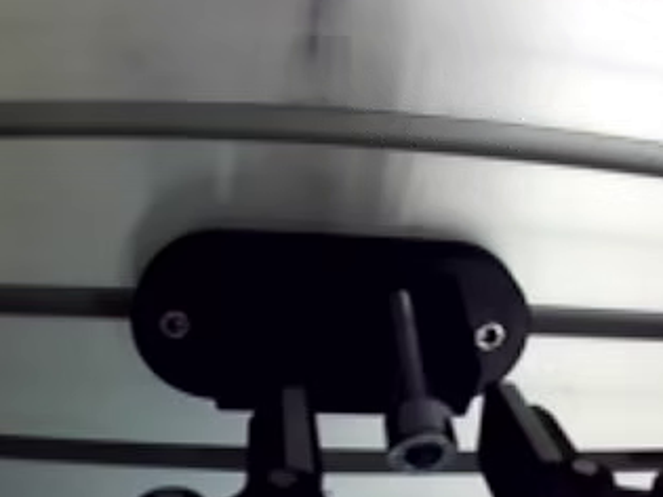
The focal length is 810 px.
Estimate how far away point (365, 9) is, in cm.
17.6
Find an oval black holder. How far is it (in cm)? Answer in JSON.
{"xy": [234, 314], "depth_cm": 20.1}
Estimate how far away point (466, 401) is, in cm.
20.7
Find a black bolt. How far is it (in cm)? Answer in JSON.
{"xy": [417, 388], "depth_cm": 17.6}
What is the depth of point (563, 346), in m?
0.222
